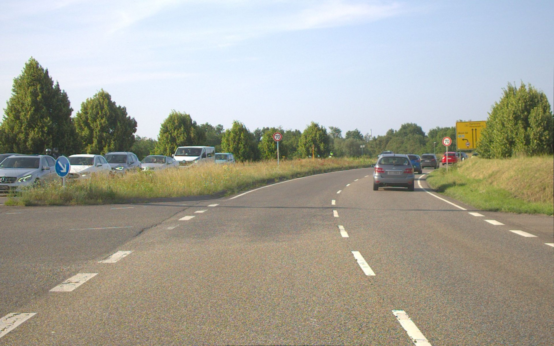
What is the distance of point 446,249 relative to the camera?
1633 centimetres

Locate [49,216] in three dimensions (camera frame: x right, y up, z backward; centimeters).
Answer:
(-529, -109, -2317)

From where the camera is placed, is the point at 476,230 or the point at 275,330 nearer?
the point at 275,330

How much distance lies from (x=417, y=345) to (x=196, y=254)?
735 cm

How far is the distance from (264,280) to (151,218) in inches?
450

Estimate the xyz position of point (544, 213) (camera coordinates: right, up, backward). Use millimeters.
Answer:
(7246, -1186, -26558)

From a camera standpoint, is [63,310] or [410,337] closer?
[410,337]

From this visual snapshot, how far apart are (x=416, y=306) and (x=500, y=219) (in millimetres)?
14567

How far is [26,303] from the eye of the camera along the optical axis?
9.95 meters

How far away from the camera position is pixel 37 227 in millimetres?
19948

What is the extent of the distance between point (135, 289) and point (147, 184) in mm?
20390

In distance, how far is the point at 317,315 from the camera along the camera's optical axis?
9469mm

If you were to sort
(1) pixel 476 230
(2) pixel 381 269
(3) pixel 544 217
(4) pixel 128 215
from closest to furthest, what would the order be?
(2) pixel 381 269 → (1) pixel 476 230 → (4) pixel 128 215 → (3) pixel 544 217

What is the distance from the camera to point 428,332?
860cm

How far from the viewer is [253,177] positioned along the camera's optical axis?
46.1 m

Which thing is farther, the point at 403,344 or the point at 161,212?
the point at 161,212

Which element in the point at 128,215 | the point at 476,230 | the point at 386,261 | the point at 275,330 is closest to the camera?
the point at 275,330

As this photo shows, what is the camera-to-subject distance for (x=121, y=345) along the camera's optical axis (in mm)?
7899

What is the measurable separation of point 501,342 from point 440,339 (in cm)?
51

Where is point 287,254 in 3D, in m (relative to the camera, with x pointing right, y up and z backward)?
(0.19, -1.29, -15.13)

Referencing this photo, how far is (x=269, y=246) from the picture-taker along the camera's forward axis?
16.4 meters

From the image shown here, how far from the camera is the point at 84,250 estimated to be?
15475 millimetres

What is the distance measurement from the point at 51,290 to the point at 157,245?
529cm
